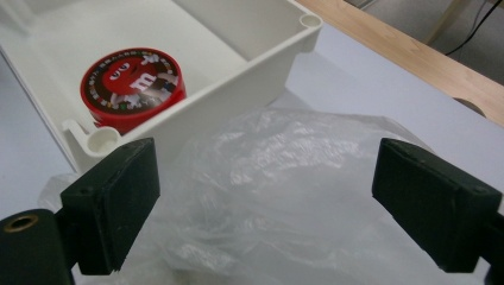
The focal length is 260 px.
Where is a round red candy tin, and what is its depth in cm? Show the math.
Location: (132, 84)
Edges: (89, 110), (174, 60)
Apparent size = √((174 − 89)² + (110 − 60)²) = 99 px
Physical size ≈ 6.4 cm
Distance = focal length × physical size ÷ apparent size = 260 × 6.4 ÷ 99 = 16.8 cm
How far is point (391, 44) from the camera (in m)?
0.35
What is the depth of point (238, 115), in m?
0.23
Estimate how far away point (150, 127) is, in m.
0.14
